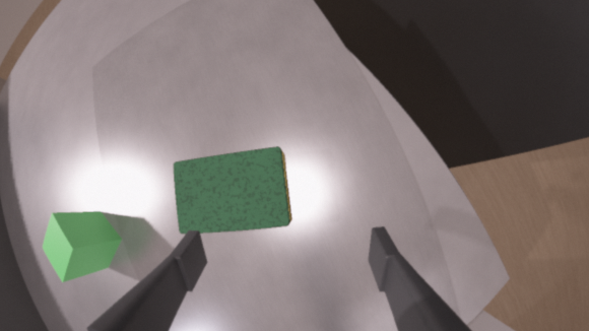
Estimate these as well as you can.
Could you estimate how far the sponge at (x=233, y=192) is from the camera?

~19.5 cm

Which is closer to the camera if you compare the block at (x=79, y=243) and the surface at (x=101, y=210)?

the block at (x=79, y=243)

How much distance lies between the block at (x=79, y=243) and the sponge at (x=233, y=192), point to point?

~17.6 cm

whats closer to the camera the surface at (x=276, y=24) or the surface at (x=185, y=192)

the surface at (x=185, y=192)

Check: the surface at (x=248, y=305) nearer than 11 cm to camera?

no

So how far is the surface at (x=157, y=84) from the surface at (x=276, y=24)?

~15.6 cm

